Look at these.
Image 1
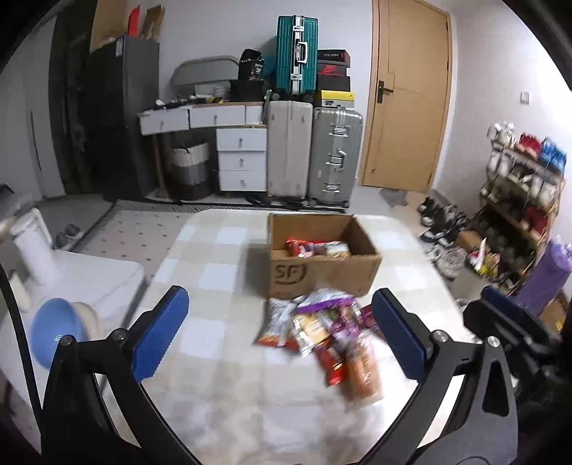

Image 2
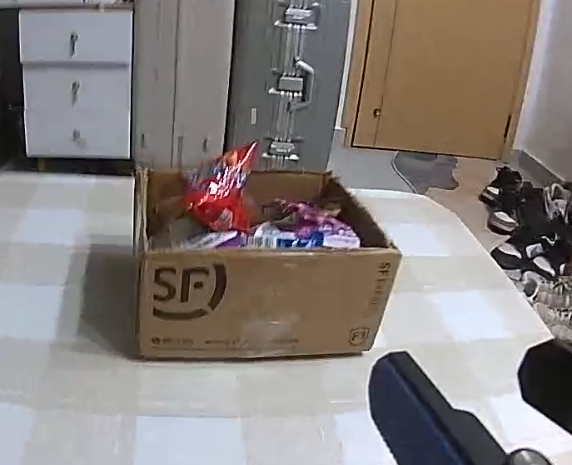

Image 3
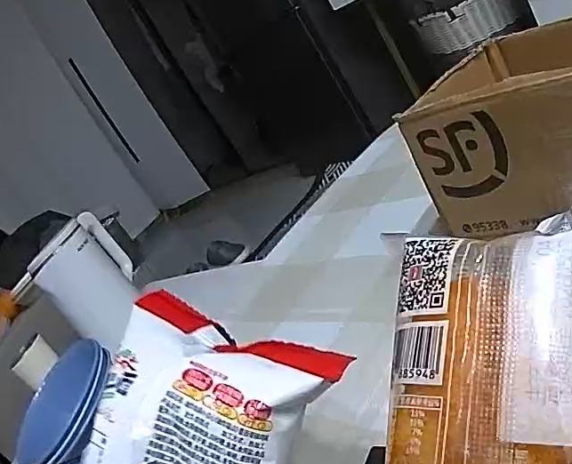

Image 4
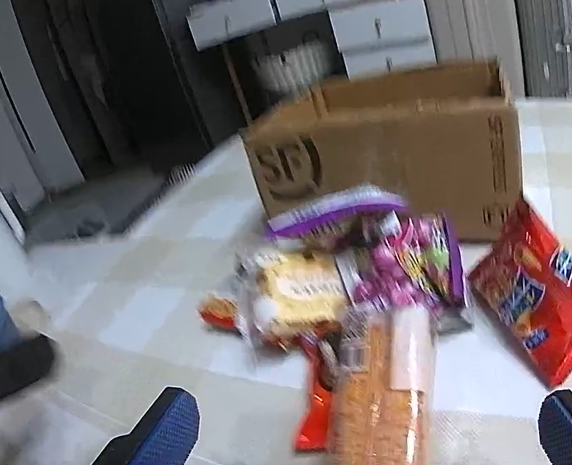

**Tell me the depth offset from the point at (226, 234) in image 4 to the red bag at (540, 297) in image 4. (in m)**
-0.23 m.

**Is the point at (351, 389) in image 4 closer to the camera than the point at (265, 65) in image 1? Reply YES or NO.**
YES.

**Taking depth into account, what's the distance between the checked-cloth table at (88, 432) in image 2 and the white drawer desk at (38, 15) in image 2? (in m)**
1.66 m.

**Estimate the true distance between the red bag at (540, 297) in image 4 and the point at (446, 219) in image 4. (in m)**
0.09 m.

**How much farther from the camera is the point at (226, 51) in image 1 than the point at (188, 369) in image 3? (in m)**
1.37 m.

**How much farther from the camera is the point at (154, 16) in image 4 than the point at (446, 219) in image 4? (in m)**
1.47 m.

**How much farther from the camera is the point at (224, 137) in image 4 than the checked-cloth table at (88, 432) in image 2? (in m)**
1.73 m.

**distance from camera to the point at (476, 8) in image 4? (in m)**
1.18 m.

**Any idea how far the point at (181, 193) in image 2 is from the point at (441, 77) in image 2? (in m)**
2.51 m.

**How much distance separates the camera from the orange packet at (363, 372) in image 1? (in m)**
0.30 m.

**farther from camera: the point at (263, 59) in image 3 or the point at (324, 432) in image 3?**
The point at (263, 59) in image 3.

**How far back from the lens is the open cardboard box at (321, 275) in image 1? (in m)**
0.44 m.

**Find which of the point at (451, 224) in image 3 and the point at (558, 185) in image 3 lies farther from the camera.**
The point at (451, 224) in image 3.

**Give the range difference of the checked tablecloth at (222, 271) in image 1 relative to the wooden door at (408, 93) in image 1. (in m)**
-1.40 m.

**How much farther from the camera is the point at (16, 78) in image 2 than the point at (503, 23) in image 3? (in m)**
0.27 m.

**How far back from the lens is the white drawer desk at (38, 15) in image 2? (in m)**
1.55 m.

